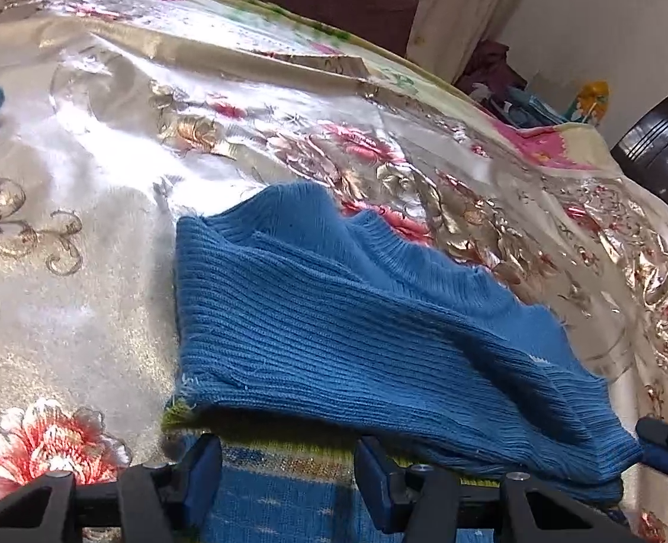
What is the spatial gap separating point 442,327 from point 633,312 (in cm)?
57.7

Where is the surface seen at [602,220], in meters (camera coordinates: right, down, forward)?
(0.583, -0.132, 0.827)

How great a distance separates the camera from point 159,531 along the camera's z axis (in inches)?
2.49

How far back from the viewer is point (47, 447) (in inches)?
4.79

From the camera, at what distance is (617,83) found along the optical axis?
1.511 metres

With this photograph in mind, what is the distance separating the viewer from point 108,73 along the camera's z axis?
0.322 meters

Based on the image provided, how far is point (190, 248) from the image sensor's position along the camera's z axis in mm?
206

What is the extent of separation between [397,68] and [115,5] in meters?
0.686

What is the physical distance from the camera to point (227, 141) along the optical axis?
1.101 ft

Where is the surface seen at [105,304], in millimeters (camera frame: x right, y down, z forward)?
(-102, 12, 179)

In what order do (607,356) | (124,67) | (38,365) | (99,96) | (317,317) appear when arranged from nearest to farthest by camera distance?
1. (38,365)
2. (317,317)
3. (99,96)
4. (124,67)
5. (607,356)

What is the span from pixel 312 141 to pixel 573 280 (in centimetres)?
36.5

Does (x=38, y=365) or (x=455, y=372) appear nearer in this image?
(x=38, y=365)

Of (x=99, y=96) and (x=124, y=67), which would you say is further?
(x=124, y=67)

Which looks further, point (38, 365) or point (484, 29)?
point (484, 29)

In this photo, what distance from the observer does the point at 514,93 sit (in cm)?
157.5

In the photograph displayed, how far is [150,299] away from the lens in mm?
195

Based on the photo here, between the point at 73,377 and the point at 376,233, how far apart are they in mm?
221

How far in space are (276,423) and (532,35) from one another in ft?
7.874

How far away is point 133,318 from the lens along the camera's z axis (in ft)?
0.599

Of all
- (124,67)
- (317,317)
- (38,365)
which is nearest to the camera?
(38,365)

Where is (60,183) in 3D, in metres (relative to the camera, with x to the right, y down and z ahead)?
(-0.151, -0.056, 0.211)

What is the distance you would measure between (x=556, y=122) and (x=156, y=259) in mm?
1591
